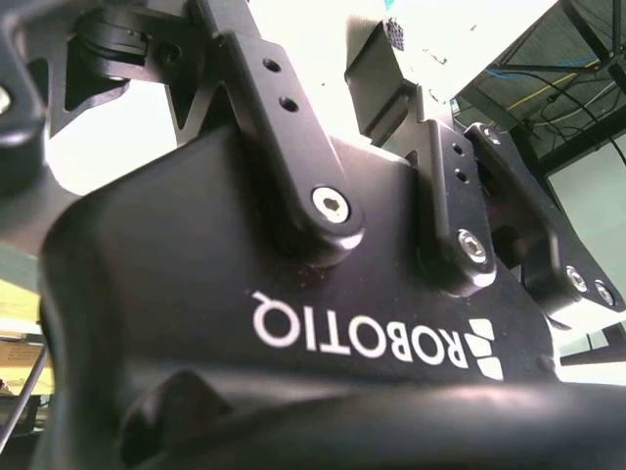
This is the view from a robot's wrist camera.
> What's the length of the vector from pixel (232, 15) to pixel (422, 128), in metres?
0.067
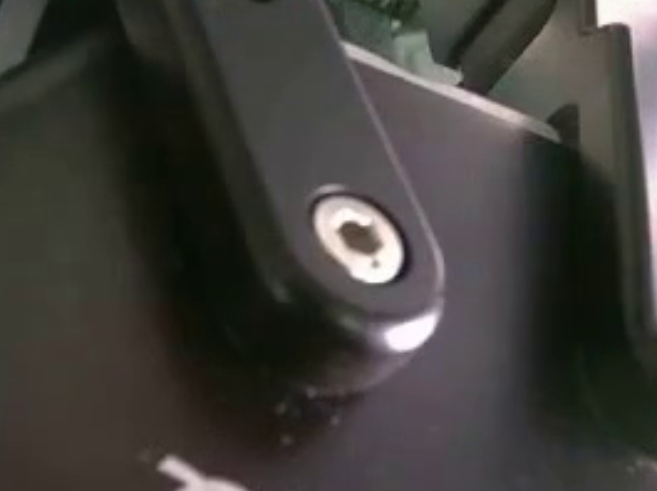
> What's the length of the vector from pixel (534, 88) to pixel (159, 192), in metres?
0.065
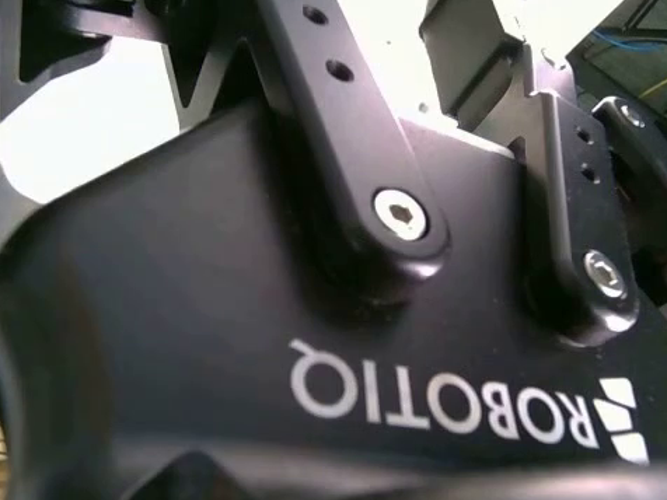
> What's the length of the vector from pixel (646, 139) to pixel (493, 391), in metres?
0.093
